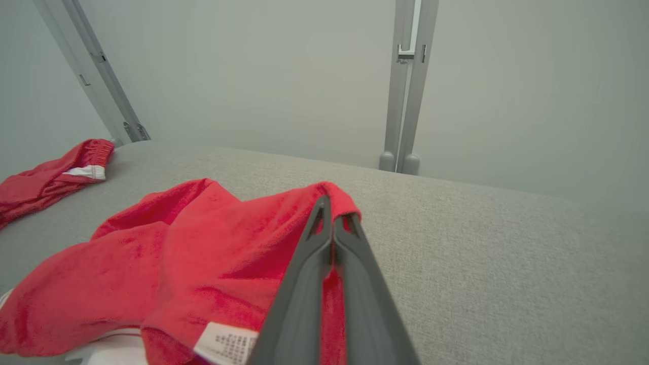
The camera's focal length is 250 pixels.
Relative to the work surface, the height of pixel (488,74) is 97 mm.
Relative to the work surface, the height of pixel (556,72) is 110 mm.
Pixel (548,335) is 0 mm above the work surface.
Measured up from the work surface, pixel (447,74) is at 93 mm.
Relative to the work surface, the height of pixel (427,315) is 0 mm.
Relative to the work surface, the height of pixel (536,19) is 197 mm.
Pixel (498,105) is 37 mm above the work surface.
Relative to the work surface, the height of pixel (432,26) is 183 mm.
